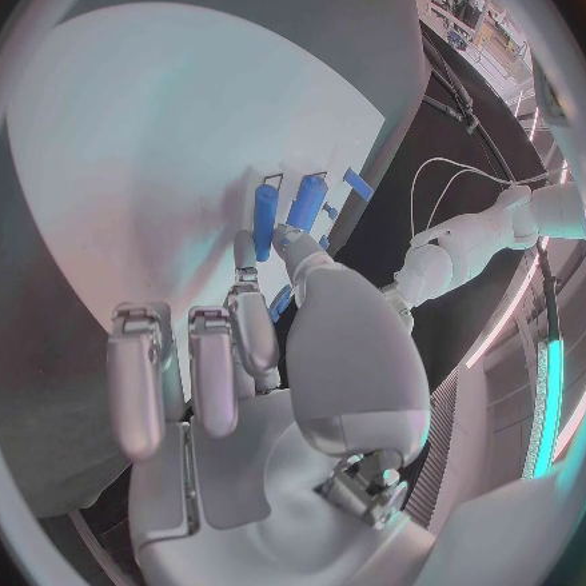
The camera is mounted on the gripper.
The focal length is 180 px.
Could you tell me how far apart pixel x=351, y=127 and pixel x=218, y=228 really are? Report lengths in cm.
Approx. 16.7 centimeters.
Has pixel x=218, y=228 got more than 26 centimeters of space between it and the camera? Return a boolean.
False
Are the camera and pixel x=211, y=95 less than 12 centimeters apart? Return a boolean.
True
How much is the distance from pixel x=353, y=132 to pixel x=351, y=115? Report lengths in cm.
Approx. 2.7 centimeters.
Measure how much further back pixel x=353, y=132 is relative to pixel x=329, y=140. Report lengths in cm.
Approx. 2.4 centimeters.
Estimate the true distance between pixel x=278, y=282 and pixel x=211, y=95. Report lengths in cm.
Approx. 25.1 centimeters.
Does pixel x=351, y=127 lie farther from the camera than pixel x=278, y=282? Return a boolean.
False
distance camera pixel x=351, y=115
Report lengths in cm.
Approx. 14.4 centimeters.
